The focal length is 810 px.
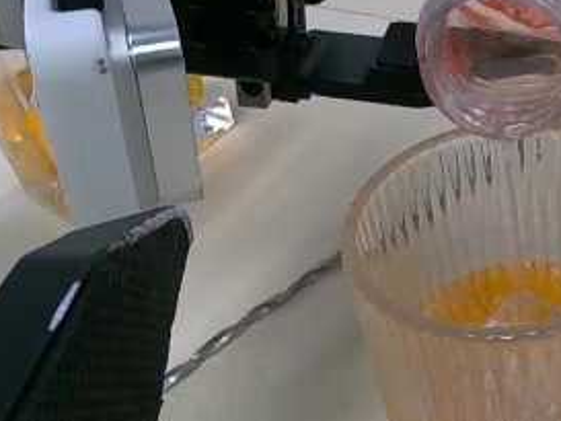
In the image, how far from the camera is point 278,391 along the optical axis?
0.26m

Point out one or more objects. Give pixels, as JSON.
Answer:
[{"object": "part-filled glass", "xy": [510, 356]}]

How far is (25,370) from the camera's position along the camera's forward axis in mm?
67

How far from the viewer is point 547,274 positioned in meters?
0.19

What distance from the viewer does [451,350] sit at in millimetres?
144

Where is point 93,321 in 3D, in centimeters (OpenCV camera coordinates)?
(-1.7, 1.0, 7.6)

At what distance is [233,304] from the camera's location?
0.984 ft

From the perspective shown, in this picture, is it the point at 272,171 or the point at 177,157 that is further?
the point at 272,171

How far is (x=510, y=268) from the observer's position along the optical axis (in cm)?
19.7

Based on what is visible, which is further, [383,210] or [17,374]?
[383,210]

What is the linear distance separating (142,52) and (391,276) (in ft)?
0.25

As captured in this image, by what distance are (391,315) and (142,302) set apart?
71 mm

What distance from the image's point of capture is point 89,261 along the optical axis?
78mm

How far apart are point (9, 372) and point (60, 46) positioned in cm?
8.7

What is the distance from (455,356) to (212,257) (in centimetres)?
19.0

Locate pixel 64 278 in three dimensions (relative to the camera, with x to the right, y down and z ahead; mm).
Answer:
(-19, 6, 76)

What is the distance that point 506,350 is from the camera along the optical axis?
0.14 metres

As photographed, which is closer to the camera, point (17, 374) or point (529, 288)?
point (17, 374)
